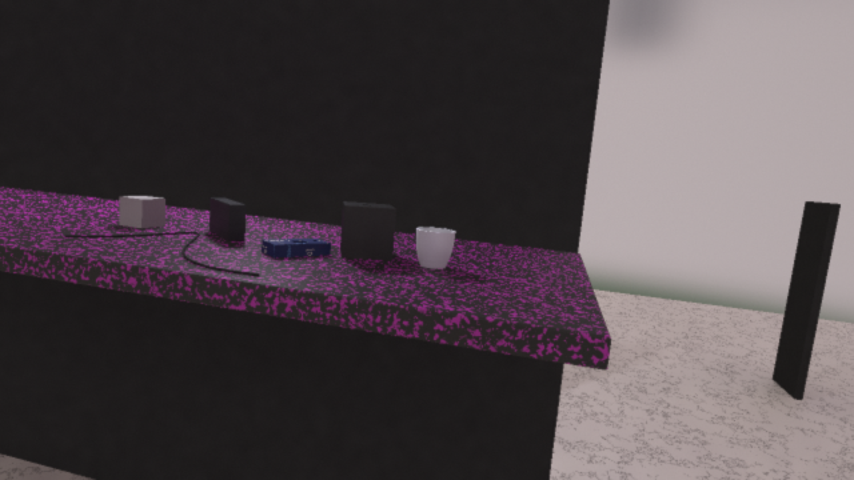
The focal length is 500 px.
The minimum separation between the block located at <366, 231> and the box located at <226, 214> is 14.0 cm.
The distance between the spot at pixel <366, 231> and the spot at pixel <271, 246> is 12.3 cm.
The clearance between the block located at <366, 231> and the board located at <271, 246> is 1.5 cm.
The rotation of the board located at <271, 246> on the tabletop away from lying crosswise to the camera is 39°.
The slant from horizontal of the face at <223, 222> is 90°.
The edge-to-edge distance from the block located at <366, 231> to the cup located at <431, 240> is 3.2 cm.
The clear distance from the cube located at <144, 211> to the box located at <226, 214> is 7.9 cm.
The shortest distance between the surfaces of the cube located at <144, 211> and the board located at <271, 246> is 25.0 cm.
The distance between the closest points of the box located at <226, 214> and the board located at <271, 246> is 8.7 cm.
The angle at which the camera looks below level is 8°.
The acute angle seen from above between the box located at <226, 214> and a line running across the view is 53°.
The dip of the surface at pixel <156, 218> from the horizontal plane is 90°.
